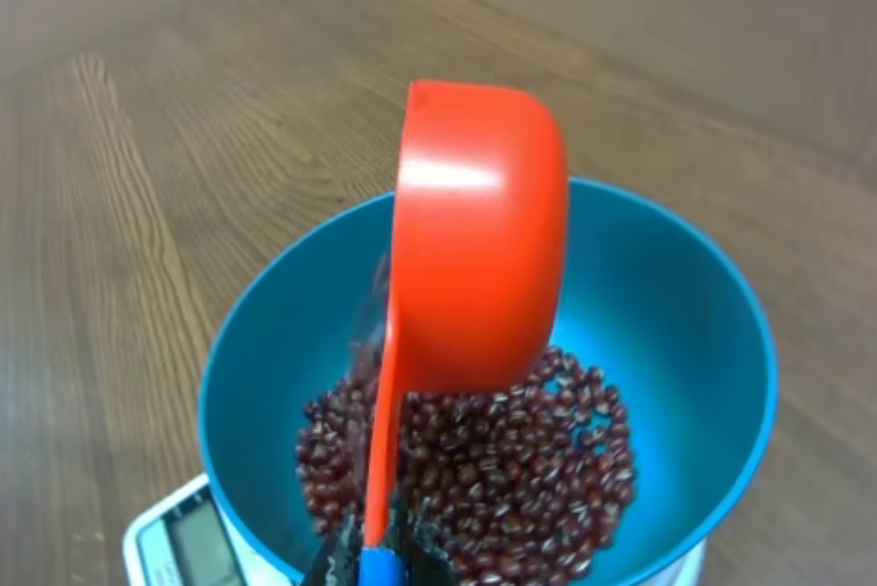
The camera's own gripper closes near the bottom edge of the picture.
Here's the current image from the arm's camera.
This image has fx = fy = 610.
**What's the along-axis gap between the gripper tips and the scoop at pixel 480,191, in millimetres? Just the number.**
28

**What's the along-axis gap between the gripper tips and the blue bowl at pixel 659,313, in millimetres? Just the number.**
129

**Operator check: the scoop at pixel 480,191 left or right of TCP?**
right

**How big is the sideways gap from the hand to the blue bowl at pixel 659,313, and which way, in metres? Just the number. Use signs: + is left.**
-0.092

